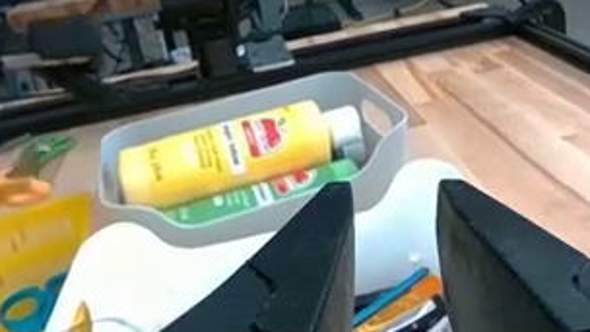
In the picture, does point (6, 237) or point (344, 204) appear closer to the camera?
point (344, 204)

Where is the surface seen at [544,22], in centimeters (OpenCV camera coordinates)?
(30.9, -17.7, 74.8)

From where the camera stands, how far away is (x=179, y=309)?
1.152 ft

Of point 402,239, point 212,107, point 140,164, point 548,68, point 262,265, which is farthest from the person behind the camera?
point 548,68

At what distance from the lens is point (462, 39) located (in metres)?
0.759

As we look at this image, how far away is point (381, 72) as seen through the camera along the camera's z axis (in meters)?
0.724

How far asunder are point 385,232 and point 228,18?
43.8 centimetres

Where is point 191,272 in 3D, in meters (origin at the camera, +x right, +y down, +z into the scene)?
(-0.056, 0.058, 0.358)

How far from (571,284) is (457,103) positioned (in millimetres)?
553

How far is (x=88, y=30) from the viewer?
37.9 cm

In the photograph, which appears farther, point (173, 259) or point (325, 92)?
point (325, 92)

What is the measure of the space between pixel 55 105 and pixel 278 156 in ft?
1.470

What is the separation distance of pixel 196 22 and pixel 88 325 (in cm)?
46.1

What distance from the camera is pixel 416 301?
1.061ft

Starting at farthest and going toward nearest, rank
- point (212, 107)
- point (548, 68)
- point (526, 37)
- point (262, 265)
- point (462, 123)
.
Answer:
point (526, 37) → point (548, 68) → point (462, 123) → point (212, 107) → point (262, 265)

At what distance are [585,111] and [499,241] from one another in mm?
513

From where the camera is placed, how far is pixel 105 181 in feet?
1.314

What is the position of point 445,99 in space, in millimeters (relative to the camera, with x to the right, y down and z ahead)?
(150, -66, 618)

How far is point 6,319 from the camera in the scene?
1.385 ft

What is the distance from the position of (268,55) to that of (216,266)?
45.3 centimetres

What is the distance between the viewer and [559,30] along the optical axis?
745 mm

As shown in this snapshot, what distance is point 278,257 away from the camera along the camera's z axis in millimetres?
79

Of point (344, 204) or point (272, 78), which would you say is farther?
point (272, 78)
